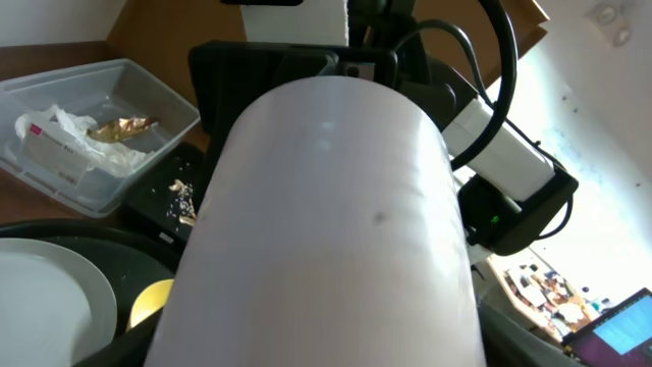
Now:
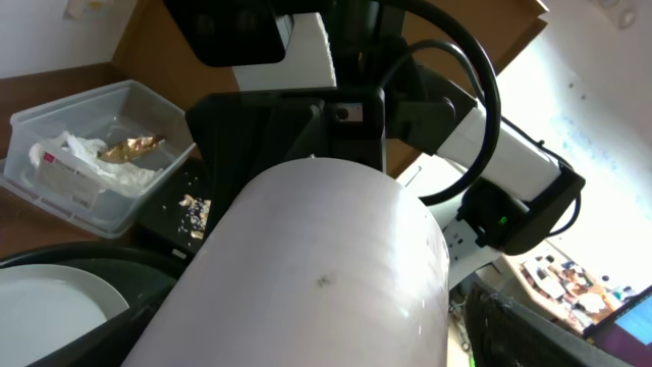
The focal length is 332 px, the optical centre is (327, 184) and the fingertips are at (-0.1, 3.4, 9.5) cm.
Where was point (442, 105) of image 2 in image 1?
[444, 91]
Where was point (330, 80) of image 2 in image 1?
[343, 38]
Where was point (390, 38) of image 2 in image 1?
[400, 15]
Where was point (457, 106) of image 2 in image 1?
[458, 95]
